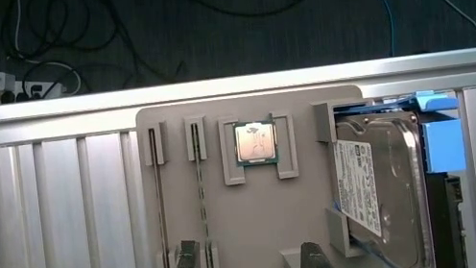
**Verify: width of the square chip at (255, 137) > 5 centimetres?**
No.

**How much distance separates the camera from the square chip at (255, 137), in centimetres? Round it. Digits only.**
33

